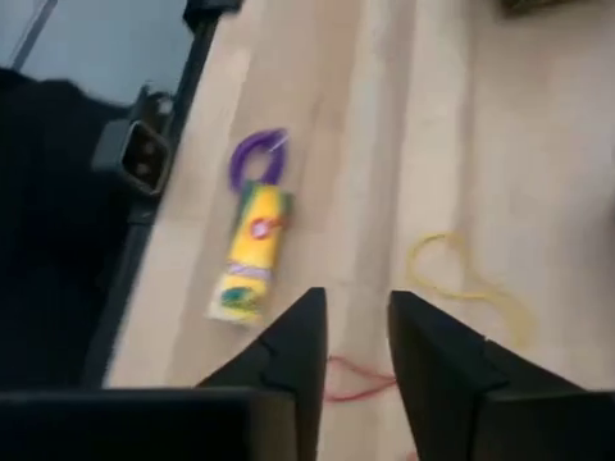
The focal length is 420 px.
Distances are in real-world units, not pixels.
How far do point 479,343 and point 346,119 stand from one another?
25.9 cm

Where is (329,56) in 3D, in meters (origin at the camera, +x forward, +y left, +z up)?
(0.336, -0.018, 0.141)

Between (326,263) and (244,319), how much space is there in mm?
63

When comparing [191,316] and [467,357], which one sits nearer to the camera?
[467,357]

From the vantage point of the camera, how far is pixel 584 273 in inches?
9.04

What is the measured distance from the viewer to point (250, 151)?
31.7 centimetres

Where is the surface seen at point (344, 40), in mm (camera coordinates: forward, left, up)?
(339, -30, 156)

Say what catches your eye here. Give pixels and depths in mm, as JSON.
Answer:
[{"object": "purple coil", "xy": [254, 147], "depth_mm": 317}, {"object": "yellow packet", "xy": [250, 250], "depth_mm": 259}]

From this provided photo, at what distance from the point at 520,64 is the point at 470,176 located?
0.313 feet

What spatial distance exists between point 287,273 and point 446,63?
0.194 metres

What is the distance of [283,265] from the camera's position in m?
0.278

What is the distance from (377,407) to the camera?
232mm

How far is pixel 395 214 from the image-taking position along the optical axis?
0.892 feet

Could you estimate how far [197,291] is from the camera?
0.944 feet

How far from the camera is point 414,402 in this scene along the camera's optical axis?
85 mm

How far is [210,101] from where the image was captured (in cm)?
35.0

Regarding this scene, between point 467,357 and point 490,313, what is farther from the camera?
point 490,313

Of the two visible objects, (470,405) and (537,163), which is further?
(537,163)
